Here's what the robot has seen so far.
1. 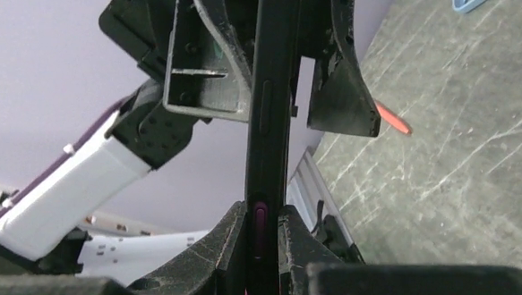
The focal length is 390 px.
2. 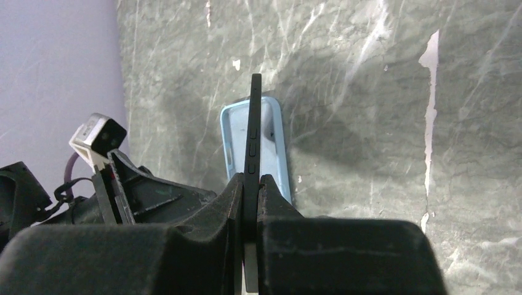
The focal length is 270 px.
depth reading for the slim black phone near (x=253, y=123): 15 cm
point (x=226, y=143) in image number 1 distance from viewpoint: 75 cm
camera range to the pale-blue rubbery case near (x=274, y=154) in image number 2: 26 cm
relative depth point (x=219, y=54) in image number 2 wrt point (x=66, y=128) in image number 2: -16 cm
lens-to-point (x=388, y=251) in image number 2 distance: 3 cm
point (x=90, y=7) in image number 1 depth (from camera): 63 cm
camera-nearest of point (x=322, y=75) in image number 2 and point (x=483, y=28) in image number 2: point (x=483, y=28) in image number 2
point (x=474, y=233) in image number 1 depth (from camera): 35 cm
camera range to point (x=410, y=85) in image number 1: 52 cm
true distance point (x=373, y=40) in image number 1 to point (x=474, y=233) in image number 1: 40 cm
